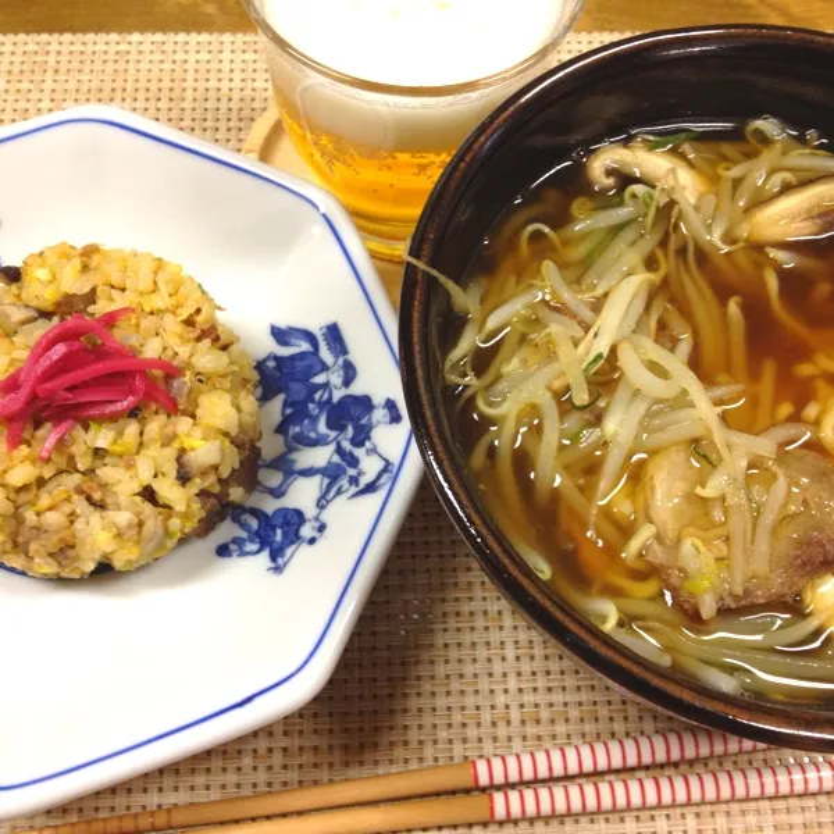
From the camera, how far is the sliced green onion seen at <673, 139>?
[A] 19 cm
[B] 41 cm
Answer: [B]
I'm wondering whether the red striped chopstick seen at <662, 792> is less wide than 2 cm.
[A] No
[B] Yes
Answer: [B]
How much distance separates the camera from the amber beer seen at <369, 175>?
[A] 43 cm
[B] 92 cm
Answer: [A]
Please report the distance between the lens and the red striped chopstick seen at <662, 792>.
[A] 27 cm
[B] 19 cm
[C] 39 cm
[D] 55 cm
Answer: [C]
